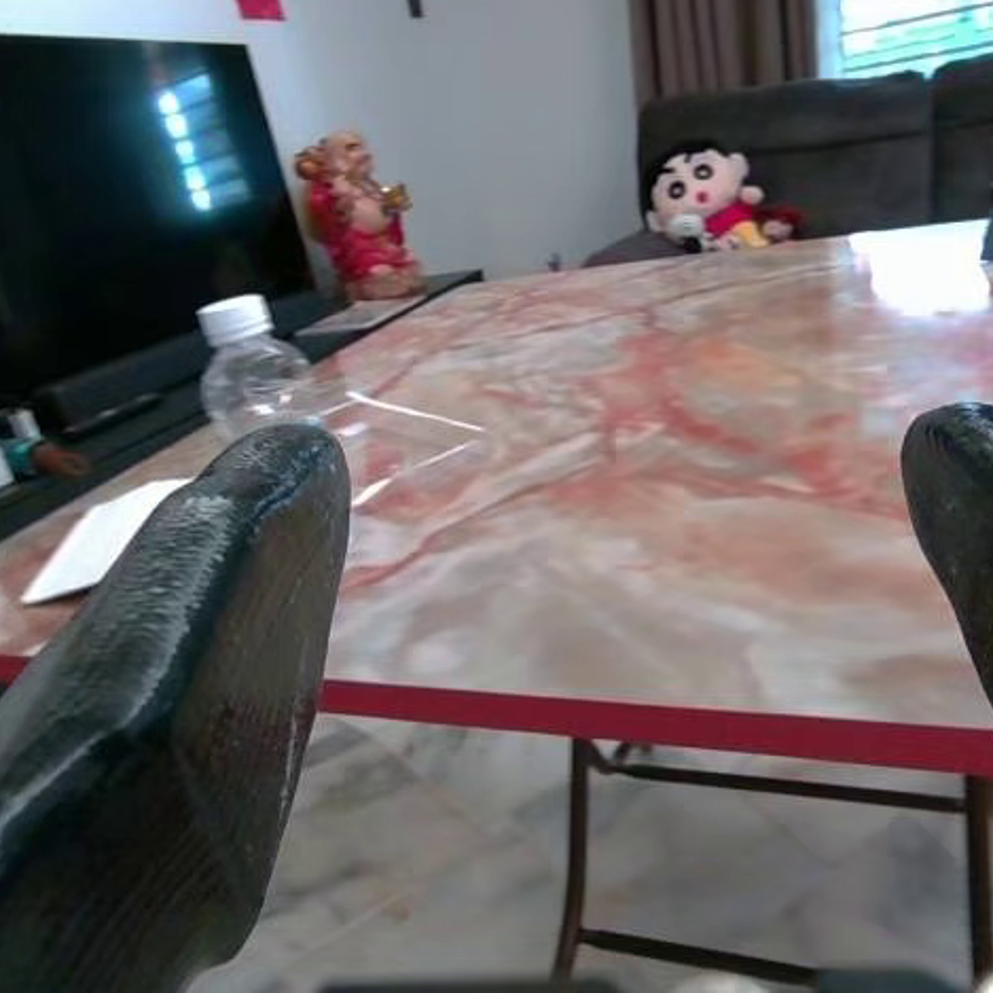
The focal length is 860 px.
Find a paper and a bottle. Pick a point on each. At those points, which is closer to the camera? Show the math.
Paper: pixel (89, 549), depth ≈ 50.3 cm
Bottle: pixel (255, 384), depth ≈ 42.5 cm
Compare the depths: 42.5 < 50.3
Closer to the camera: bottle
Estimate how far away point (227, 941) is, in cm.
6.9
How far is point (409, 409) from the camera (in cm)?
68.0
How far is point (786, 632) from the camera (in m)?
0.325
